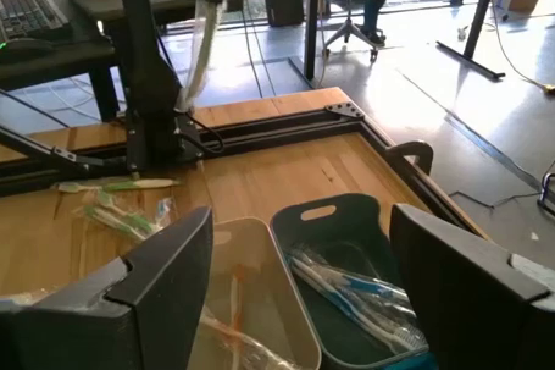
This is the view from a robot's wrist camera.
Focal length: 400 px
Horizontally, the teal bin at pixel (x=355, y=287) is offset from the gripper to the right.
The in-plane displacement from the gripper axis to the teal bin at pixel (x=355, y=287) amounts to 81 millimeters right and 237 millimeters down.
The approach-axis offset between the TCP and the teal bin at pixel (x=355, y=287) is 257 millimeters.
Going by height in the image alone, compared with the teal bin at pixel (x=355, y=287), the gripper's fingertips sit higher.
